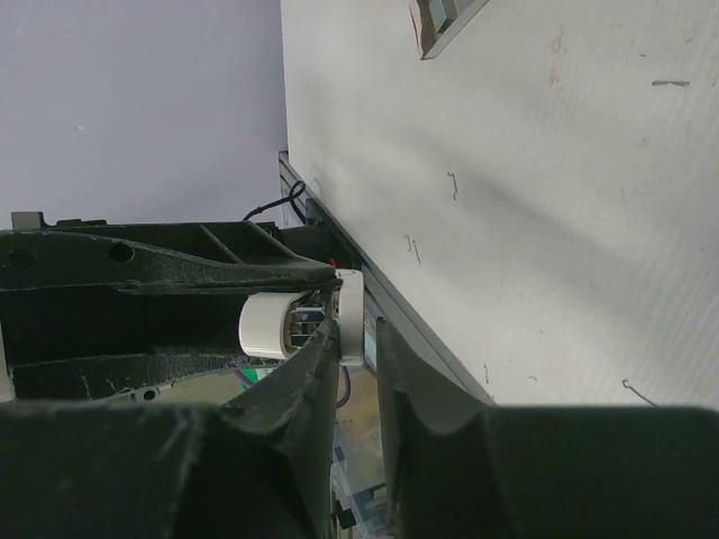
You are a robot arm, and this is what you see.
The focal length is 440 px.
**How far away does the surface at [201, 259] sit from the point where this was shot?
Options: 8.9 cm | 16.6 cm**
16.6 cm

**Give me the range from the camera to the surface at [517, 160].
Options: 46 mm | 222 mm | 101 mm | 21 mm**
222 mm

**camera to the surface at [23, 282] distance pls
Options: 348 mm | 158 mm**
158 mm

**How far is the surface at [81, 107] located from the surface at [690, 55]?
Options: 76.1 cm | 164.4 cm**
76.1 cm

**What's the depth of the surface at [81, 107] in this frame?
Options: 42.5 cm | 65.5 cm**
65.5 cm

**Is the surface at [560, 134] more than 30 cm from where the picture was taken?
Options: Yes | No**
No

